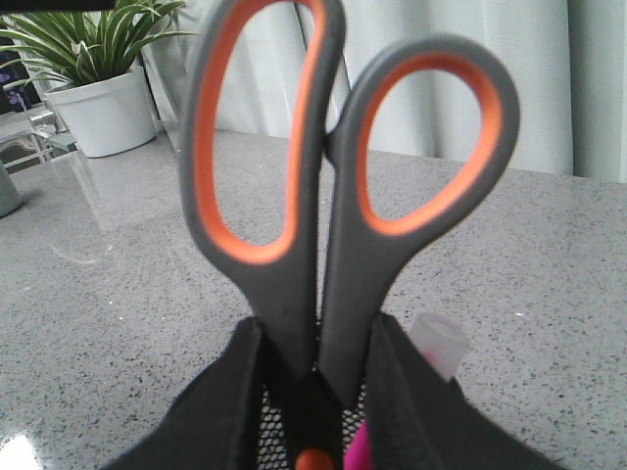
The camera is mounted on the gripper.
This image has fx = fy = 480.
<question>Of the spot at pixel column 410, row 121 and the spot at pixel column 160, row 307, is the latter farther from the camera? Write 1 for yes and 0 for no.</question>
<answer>0</answer>
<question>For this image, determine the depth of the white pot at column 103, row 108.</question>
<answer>The depth is 84.6 centimeters.</answer>
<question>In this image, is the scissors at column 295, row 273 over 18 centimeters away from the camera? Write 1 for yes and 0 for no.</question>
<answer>0</answer>
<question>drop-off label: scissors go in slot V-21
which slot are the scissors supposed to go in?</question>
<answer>the scissors go in slot V-21.</answer>
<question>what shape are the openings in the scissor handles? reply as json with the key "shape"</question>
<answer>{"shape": "oval"}</answer>
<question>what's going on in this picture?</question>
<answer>a pair of scissors with dark grey and orange handles stands upright in front of the camera over a speckled grey surface, with a potted plant in the background.</answer>
